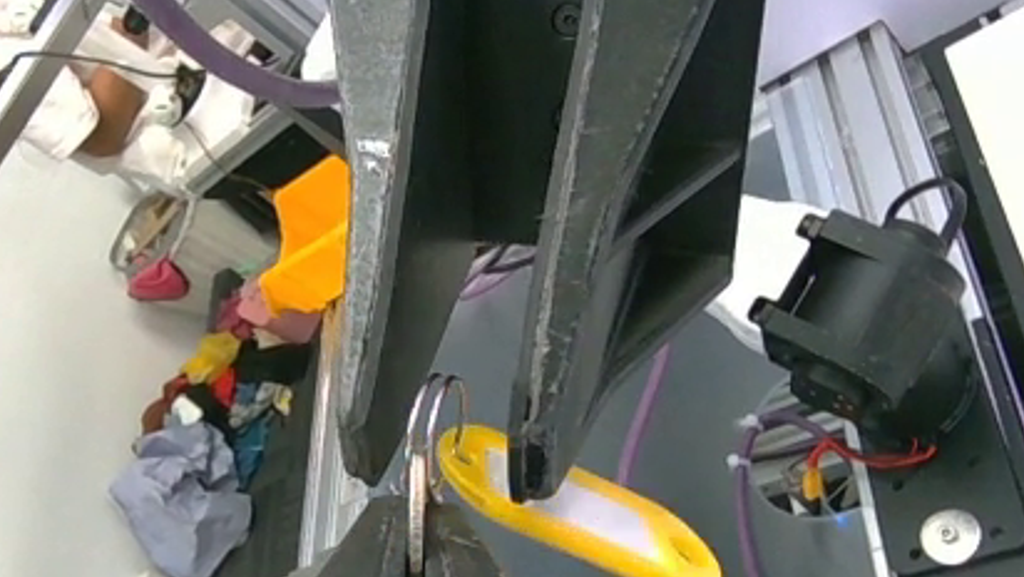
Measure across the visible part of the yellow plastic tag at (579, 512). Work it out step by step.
Actual size ≈ 1.3 cm
Edge pixels: (563, 550), (595, 477)
Apparent size = √((595 - 563)² + (550 - 477)²) = 80 px
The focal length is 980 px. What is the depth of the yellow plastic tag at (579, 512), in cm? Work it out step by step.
Distance from the camera = focal length · actual size / apparent size = 980 · 1.3 / 80 = 15.9 cm
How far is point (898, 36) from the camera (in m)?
0.69
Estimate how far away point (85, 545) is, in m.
2.38
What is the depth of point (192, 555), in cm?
239.2
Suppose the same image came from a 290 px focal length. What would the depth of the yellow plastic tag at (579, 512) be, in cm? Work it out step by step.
Distance from the camera = focal length · actual size / apparent size = 290 · 1.3 / 80 = 4.7 cm
